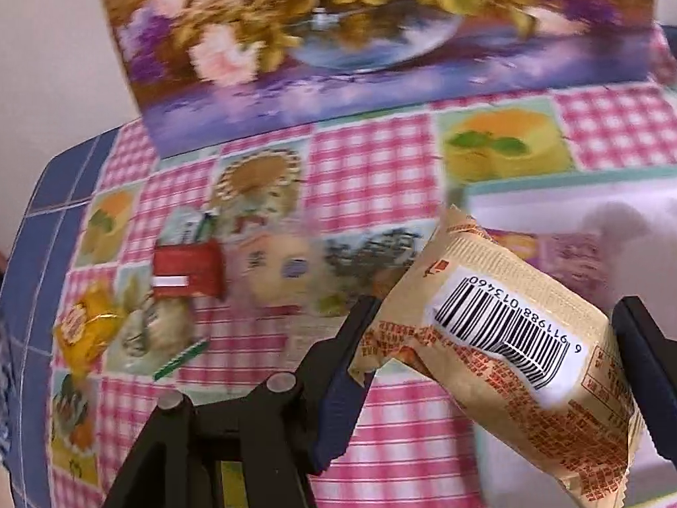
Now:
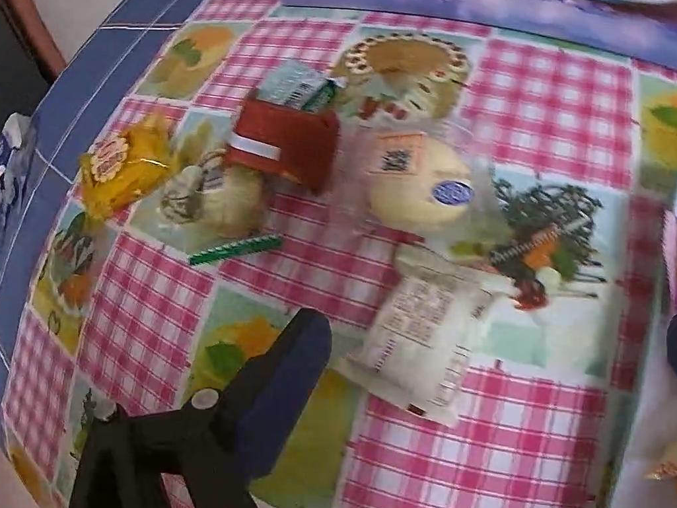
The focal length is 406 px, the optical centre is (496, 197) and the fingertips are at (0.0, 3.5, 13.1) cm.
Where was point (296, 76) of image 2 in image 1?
[183, 218]
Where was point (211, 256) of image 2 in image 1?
[166, 370]
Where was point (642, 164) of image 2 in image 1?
[449, 190]
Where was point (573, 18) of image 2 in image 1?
[367, 92]
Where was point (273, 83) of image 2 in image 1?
[169, 229]
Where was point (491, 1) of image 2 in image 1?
[305, 103]
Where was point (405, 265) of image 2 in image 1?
[290, 330]
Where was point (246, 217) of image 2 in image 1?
[182, 334]
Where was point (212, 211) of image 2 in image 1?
[157, 338]
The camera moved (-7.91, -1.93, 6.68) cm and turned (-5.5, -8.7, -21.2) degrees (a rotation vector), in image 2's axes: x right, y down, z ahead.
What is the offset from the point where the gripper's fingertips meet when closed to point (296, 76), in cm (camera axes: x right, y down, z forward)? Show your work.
In image 1: (183, 218)
Lens distortion: too large to triangulate
Depth: about 25.7 cm
Right of the camera: about -14.3 cm
Down from the camera: about -8.7 cm
Offset = (right, down, depth) - fingertips = (-14.3, -8.7, 25.7) - (0.0, 3.5, 13.1) = (-14.3, -12.2, 12.6) cm
Between the fingers? no
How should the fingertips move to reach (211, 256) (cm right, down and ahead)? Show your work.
In image 1: (166, 370)
Lens distortion: too large to triangulate
Depth: about 20.0 cm
Right of the camera: about -17.3 cm
Down from the camera: about 3.6 cm
Offset = (right, down, depth) - fingertips = (-17.3, 3.6, 20.0) - (0.0, 3.5, 13.1) = (-17.3, 0.1, 6.9) cm
Between the fingers? no
